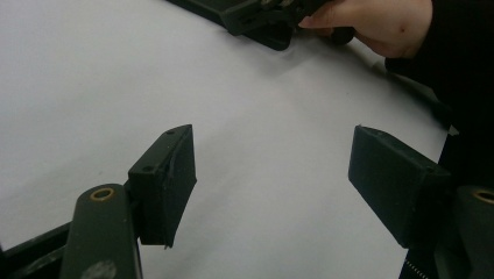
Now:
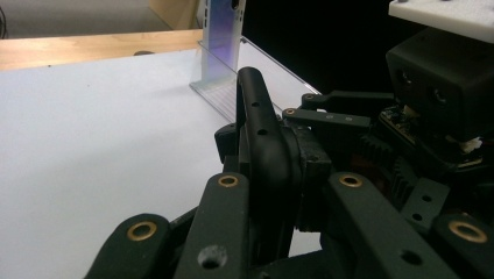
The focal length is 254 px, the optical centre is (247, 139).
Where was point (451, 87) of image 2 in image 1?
moved
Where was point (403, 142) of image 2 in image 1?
moved
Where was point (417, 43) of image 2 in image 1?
moved
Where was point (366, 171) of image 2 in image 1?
moved
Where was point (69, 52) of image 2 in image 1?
out of view
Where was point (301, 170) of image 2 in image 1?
on the gripper
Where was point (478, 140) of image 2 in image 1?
out of view
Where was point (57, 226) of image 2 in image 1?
[154, 17]
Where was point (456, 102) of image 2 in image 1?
moved
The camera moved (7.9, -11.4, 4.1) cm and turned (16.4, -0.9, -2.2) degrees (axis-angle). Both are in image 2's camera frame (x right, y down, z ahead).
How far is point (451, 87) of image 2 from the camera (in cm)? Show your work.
Same point in image 1: it moved, so can't triangulate
Depth ≈ 9.0 cm
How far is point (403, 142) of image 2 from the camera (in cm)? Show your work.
Same point in image 1: it moved, so can't triangulate
Depth ≈ 11.5 cm
